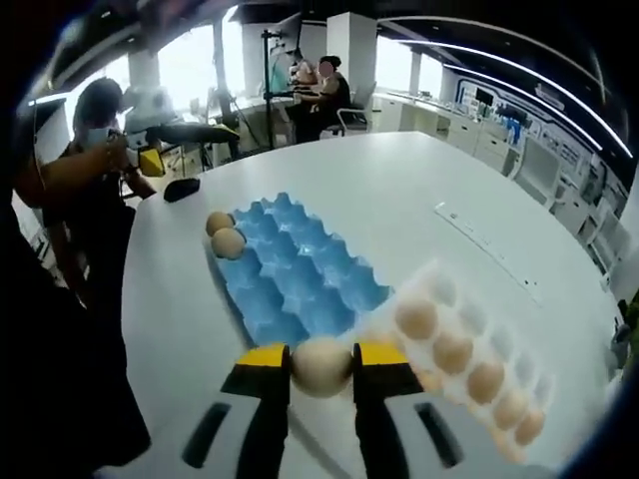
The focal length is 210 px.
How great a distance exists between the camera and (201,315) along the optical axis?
21.3 centimetres

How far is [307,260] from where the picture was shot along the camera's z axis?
9.12 inches

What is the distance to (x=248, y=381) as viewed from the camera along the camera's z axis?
6.6 centimetres

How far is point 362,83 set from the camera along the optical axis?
1.716 meters

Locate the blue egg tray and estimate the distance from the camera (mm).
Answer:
[295, 275], 229 mm

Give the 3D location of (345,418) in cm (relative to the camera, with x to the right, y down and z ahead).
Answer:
(1.8, 13.5, 12.3)

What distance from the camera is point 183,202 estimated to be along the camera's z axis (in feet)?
1.276

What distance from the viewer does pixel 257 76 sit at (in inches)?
117.61

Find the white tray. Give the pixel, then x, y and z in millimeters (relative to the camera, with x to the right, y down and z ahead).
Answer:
[469,349], at (133, 94, 139)

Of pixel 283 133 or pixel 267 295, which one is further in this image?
pixel 283 133

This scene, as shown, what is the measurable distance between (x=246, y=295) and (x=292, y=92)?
1.797 m

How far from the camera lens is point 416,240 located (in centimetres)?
30.7

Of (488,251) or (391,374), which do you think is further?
(488,251)

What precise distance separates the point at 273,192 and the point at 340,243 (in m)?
0.216

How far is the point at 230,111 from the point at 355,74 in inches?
159.64

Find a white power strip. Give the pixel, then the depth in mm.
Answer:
[487, 251], 292 mm

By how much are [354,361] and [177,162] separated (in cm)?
365.9

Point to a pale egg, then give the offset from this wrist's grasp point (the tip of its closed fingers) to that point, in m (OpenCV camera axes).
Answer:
(321, 366), offset (-0.012, 0.004, -0.035)

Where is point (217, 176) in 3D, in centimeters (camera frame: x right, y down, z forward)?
(-26.9, -18.0, 46.7)

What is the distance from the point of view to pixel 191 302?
0.224 m

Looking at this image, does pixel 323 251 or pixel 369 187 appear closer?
pixel 323 251
